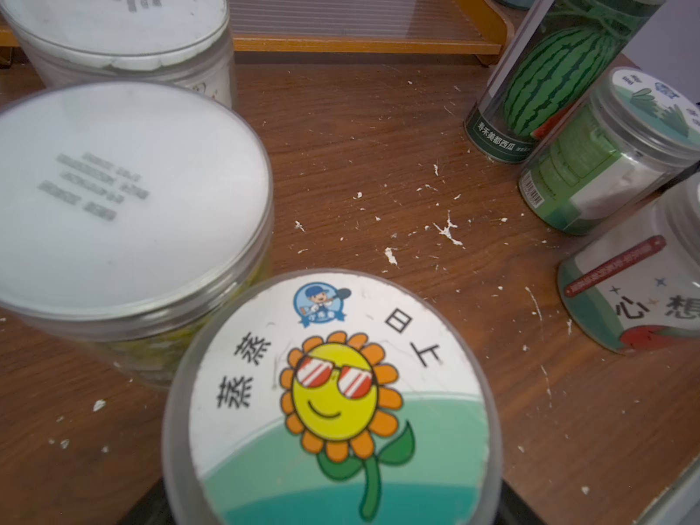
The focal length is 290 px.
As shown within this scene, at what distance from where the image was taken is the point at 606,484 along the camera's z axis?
0.580ft

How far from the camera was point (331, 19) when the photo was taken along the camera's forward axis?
1.088 feet

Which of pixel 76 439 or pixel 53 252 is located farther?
pixel 76 439

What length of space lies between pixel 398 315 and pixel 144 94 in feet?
0.335

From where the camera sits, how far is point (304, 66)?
300 mm

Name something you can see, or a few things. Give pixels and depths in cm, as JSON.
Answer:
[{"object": "sunflower jar", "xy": [336, 400], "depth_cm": 6.4}, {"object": "watermelon tin", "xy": [553, 77], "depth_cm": 24.9}]

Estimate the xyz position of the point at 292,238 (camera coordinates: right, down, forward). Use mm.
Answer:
(-40, -14, 197)

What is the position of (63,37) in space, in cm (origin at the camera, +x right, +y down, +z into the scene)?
(-9.9, -7.2, 10.0)

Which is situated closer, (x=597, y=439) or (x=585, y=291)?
(x=597, y=439)

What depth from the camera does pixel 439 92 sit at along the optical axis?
33.8 cm

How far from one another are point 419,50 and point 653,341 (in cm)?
31.0

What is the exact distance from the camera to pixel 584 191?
24.5cm

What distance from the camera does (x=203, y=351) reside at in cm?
6.8

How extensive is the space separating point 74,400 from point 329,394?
0.466 ft

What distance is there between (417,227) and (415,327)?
0.539ft

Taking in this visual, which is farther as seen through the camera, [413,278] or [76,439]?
[413,278]

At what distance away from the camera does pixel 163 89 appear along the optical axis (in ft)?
0.315

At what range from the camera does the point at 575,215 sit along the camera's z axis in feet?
0.848
